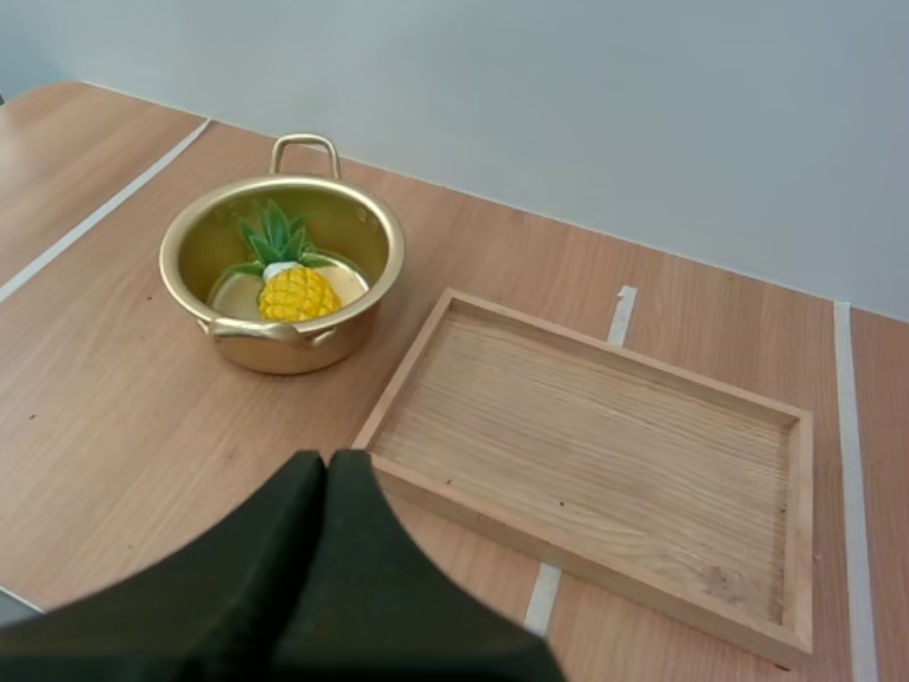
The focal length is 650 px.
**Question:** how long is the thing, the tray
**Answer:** 260 millimeters

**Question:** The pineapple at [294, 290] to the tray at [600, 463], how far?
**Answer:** 226 millimeters

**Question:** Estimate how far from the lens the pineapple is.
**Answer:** 432 millimeters

